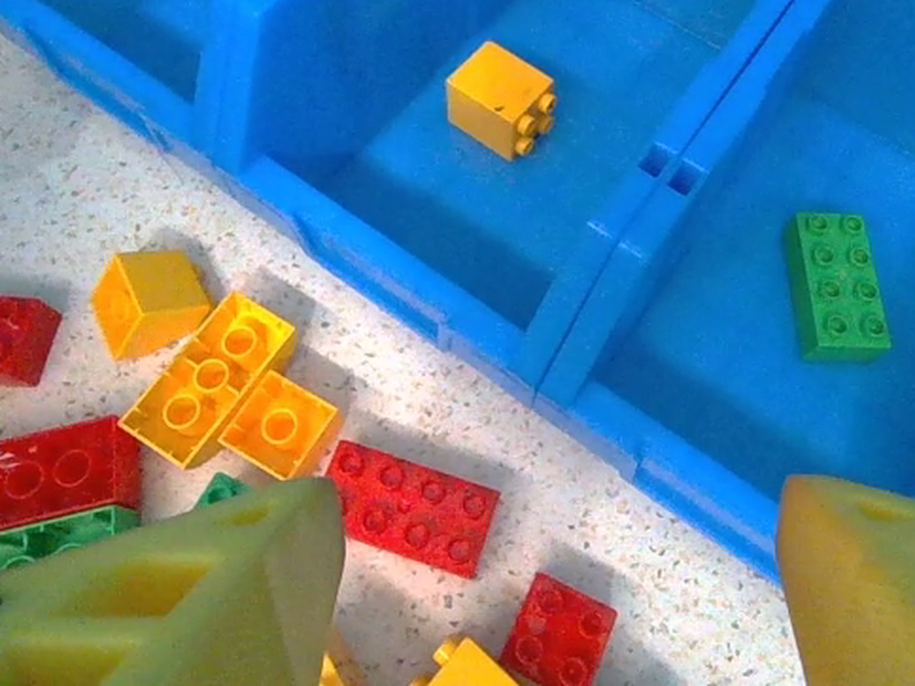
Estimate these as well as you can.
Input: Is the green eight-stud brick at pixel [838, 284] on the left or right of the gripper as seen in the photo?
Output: right
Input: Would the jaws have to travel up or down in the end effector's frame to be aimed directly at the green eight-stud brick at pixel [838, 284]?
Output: down
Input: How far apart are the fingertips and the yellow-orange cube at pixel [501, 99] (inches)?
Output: 10.2 in
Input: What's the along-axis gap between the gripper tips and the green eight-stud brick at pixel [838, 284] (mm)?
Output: 205 mm
